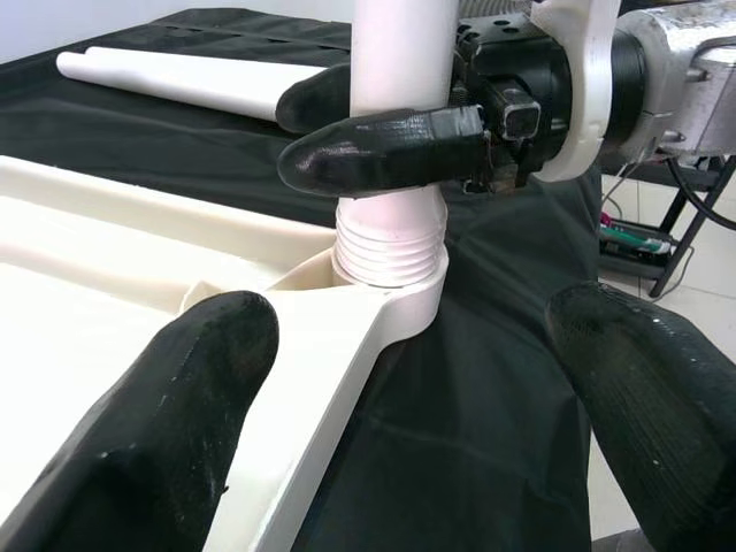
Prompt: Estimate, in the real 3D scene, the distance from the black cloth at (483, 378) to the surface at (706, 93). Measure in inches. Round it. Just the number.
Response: 5

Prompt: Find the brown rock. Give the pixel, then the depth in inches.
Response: Not visible

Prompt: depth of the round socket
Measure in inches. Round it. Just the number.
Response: 8

